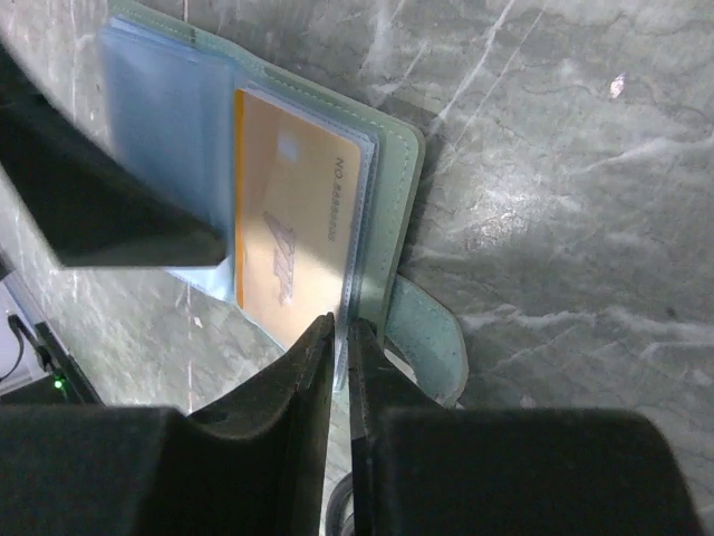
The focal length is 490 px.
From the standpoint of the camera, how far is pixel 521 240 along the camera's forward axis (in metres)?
0.107

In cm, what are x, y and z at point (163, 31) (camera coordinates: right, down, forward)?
(-7.4, -9.0, 18.4)

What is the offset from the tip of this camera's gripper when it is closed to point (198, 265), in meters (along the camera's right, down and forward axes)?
(-0.056, -0.019, 0.037)

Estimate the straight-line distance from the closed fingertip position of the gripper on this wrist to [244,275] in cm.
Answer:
5.2

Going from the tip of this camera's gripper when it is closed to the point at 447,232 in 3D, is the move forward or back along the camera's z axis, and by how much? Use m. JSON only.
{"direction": "back", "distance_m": 0.028}

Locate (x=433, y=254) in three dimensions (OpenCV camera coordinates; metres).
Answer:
(0.020, -0.004, 0.126)

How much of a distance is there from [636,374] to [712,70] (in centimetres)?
5.8

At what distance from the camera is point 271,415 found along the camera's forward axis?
0.073 m

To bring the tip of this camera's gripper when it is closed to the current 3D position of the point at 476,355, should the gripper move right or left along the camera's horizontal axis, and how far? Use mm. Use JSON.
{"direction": "right", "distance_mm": 37}

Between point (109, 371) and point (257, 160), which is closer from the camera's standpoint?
point (257, 160)

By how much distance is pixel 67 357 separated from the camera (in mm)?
530

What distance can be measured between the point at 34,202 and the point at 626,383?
7.84 inches

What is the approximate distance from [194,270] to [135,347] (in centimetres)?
17.0

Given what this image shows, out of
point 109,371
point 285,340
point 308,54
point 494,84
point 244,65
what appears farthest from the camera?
point 109,371

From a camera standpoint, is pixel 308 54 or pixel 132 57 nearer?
pixel 308 54

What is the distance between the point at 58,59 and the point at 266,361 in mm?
214

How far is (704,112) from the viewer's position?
0.077 m

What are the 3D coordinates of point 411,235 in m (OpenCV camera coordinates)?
(0.014, -0.009, 0.130)

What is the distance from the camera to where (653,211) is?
3.43 inches

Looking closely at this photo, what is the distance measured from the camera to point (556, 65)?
0.091 meters

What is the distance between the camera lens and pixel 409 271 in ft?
0.439

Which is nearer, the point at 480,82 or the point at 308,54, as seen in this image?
the point at 480,82

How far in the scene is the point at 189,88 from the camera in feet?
0.569

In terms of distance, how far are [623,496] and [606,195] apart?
0.075 metres

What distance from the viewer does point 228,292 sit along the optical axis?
0.202m

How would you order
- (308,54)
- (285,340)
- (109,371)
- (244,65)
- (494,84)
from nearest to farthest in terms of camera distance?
1. (494,84)
2. (308,54)
3. (244,65)
4. (285,340)
5. (109,371)
